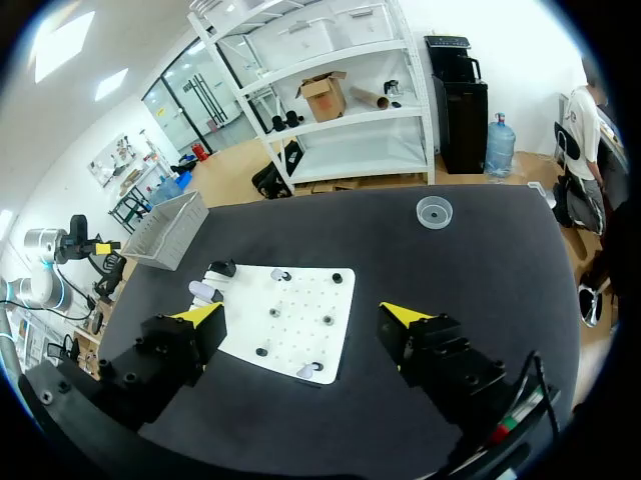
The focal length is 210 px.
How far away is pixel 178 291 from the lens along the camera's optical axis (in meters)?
0.41

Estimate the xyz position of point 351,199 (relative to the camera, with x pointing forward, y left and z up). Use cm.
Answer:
(39.5, -8.2, 6.5)

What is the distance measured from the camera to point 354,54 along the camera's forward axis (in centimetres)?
79.3

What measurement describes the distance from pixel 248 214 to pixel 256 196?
5.514ft

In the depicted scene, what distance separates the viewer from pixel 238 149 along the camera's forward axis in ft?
11.61

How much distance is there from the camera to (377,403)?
16.8cm

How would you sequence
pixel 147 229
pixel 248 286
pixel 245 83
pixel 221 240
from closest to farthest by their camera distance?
1. pixel 248 286
2. pixel 221 240
3. pixel 147 229
4. pixel 245 83

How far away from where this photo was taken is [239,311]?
312 millimetres

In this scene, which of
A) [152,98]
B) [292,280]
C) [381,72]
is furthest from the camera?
[152,98]

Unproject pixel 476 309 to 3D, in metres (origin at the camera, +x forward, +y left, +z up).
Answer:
(0.185, -0.206, -0.093)

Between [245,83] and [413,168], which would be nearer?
[413,168]

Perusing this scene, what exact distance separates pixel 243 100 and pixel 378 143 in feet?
3.68

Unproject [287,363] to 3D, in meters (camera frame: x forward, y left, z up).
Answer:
(0.232, 0.025, -0.166)

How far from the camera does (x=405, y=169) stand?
4.278 ft

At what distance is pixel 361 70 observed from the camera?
4.031 feet

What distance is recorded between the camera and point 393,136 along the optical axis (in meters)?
1.60

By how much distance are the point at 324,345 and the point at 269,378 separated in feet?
0.29

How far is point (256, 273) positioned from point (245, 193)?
2.05 metres

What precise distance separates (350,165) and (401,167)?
1.321ft

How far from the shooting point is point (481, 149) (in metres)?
1.01

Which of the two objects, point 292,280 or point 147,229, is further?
point 147,229

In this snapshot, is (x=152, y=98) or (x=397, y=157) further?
(x=152, y=98)

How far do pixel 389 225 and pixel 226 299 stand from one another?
299mm
